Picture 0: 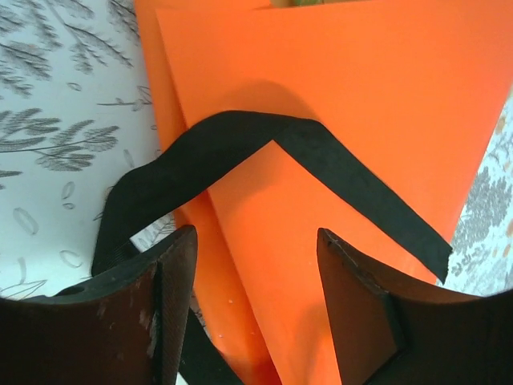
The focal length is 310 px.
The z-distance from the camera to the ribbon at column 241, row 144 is 0.151 meters.
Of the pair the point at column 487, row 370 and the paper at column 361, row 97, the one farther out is the paper at column 361, row 97.
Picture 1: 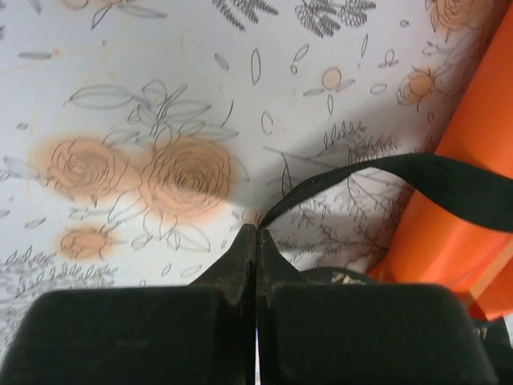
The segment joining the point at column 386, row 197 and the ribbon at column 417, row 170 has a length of 0.038 meters.
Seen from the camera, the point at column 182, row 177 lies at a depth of 0.142 meters.
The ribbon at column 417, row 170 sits 0.151 meters from the camera.
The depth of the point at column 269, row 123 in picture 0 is 0.156 meters.
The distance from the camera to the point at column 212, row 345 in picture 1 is 0.035 meters.
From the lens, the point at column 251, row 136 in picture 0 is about 0.152 meters away.
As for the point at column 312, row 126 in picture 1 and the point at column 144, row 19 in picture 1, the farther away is the point at column 312, row 126 in picture 1.
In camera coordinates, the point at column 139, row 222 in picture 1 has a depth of 0.147 meters.
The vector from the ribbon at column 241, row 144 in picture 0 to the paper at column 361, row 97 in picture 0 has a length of 0.095 meters.
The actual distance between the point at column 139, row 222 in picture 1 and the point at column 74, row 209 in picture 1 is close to 0.028 meters.
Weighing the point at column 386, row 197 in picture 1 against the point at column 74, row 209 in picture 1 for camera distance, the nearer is the point at column 74, row 209 in picture 1.
